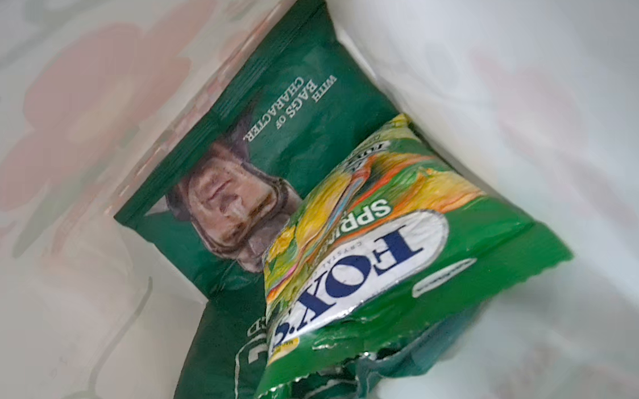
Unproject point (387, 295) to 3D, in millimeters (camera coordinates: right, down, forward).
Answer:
(25, 36, 152)

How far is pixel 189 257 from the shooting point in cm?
26.5

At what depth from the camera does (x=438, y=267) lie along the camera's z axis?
15.1cm

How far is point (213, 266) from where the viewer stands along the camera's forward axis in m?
0.268

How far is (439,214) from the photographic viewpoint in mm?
166

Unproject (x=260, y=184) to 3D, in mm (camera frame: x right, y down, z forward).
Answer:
(-40, -8, 247)

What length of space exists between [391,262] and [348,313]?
0.026m

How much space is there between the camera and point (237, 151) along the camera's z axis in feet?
0.786

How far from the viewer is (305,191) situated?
24.9 centimetres

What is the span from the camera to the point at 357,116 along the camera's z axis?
0.770 feet

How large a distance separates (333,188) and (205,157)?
85mm

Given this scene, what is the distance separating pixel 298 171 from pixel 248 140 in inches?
1.43

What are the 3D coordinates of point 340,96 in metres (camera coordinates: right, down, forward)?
(0.009, -0.052, 0.231)

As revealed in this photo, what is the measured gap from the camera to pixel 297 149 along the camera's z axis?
0.240 meters

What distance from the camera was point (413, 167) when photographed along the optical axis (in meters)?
0.196
